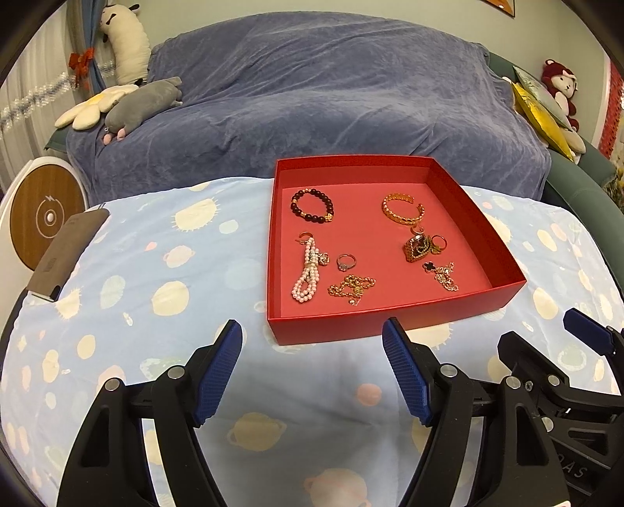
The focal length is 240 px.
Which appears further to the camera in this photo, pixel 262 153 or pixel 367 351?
pixel 262 153

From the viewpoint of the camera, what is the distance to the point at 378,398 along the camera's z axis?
163 mm

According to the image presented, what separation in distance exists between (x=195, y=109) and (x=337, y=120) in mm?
602

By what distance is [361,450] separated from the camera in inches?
5.35

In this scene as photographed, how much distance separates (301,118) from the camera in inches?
26.33

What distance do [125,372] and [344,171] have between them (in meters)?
0.37

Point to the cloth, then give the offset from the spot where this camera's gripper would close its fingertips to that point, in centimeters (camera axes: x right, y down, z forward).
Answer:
(156,273), offset (-18.7, -2.1, 11.5)

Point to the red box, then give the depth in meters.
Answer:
[364,324], 0.175 meters

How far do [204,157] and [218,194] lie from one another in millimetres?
517

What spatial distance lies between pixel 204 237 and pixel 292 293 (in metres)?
0.14

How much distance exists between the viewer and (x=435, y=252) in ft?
0.84

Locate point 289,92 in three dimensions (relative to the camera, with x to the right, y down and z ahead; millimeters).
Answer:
(-98, -698, 816)

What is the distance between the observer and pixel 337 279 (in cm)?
24.1

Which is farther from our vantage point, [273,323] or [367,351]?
[367,351]

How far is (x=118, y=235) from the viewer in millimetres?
294

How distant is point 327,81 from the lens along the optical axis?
844 millimetres

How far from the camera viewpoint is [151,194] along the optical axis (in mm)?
368

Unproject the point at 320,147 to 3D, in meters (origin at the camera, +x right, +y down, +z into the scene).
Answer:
(0.023, -0.366, 0.710)

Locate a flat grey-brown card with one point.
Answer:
(68,254)
